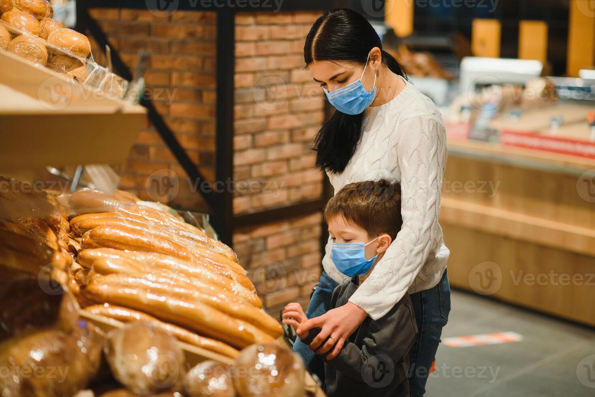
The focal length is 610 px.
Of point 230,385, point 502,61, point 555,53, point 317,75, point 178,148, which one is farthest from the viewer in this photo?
point 555,53

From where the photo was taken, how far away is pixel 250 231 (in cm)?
375

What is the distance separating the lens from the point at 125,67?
3818mm

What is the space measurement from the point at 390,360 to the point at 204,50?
96.6 inches

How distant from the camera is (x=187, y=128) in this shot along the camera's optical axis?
3.68 meters

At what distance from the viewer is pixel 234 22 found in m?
3.48

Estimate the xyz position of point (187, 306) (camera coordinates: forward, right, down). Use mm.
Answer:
(1286, -233, 227)

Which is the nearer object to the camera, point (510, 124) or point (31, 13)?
point (31, 13)

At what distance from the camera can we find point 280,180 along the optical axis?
389 cm

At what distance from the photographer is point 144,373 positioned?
3.47 ft

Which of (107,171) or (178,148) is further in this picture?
(178,148)

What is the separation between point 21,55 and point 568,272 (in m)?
4.07

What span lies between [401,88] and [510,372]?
8.62 feet

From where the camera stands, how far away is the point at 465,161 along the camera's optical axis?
4.93 metres

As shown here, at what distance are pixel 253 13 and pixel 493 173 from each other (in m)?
2.34

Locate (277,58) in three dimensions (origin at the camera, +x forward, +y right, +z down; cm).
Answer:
(377, -13, -87)

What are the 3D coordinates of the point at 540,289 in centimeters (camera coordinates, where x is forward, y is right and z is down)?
(461, 184, 69)

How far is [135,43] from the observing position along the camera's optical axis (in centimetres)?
377

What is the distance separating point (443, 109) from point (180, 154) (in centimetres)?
282

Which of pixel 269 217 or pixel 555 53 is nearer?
pixel 269 217

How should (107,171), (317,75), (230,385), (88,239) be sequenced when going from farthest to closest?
(107,171), (317,75), (88,239), (230,385)

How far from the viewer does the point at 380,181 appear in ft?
5.91
